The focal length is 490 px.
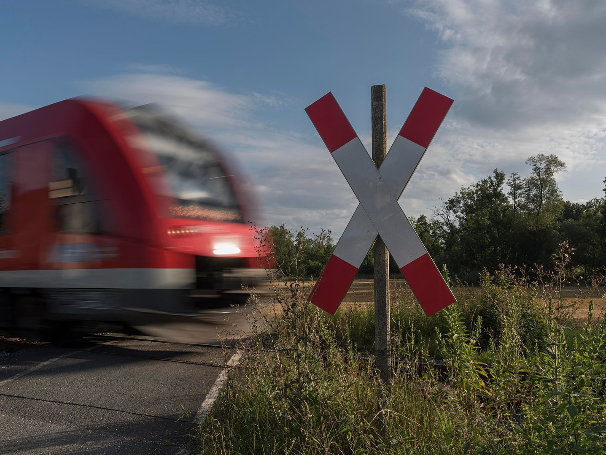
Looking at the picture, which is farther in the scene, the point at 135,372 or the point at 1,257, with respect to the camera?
the point at 1,257

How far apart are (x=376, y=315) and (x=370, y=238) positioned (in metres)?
0.55

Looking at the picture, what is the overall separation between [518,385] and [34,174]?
6559 millimetres

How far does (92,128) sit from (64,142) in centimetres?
53

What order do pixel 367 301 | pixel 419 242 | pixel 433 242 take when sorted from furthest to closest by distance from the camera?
pixel 433 242 > pixel 367 301 > pixel 419 242

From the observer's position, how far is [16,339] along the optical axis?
330 inches

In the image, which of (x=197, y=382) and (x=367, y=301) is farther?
(x=367, y=301)

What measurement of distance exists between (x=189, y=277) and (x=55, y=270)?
1.86m

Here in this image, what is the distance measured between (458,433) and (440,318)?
448 centimetres

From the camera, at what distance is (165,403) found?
4.82 m

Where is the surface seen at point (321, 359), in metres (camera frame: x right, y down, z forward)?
(0.14, 0.95, 3.53)

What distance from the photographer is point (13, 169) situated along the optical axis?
728cm

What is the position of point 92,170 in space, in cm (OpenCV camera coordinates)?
(-260, -70, 622)

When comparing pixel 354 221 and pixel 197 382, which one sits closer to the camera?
pixel 354 221

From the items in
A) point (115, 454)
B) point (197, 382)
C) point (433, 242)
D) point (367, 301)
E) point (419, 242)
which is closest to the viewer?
point (419, 242)

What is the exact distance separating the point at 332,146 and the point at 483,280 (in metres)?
5.54

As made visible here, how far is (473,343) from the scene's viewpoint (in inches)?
135

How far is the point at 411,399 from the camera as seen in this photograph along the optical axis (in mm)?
3247

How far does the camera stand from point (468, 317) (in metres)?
7.08

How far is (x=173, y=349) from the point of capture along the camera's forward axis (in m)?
7.30

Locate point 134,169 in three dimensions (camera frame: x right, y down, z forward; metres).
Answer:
(-2.02, -0.70, 6.01)

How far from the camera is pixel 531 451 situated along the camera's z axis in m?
2.37

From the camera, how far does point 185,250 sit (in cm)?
612
